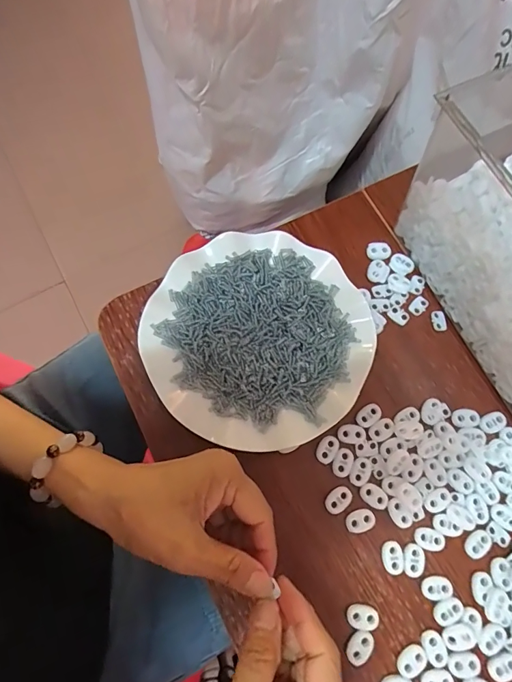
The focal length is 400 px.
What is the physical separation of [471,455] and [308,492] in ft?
0.43

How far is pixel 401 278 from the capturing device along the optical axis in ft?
1.22

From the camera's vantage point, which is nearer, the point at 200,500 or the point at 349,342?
the point at 200,500

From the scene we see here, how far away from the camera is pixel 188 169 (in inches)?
24.96

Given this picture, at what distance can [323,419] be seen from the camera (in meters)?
0.32

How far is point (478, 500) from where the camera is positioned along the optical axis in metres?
0.32

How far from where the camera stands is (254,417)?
1.057 ft

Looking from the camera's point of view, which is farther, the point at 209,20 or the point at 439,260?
the point at 209,20

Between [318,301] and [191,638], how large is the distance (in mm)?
329

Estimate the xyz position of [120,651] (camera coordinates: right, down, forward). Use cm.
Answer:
(-12.3, 28.2, 36.4)

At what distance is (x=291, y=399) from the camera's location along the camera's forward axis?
0.33 meters

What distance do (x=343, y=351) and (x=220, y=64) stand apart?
435 mm

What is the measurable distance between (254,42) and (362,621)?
0.64 meters

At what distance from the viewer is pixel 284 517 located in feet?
1.04

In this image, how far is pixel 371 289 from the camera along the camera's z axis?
36.9cm

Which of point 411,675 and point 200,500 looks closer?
point 200,500

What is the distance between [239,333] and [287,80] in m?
0.46

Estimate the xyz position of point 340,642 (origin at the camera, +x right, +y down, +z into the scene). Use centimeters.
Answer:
(6.1, 21.7, 28.9)

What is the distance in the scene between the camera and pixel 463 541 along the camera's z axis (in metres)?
0.31

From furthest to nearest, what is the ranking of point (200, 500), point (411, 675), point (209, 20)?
point (209, 20)
point (411, 675)
point (200, 500)

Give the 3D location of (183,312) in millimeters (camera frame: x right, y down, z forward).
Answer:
(-61, -25, 343)

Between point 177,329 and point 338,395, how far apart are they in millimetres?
144

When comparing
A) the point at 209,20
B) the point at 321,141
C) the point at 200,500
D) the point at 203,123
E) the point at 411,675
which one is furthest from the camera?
the point at 321,141
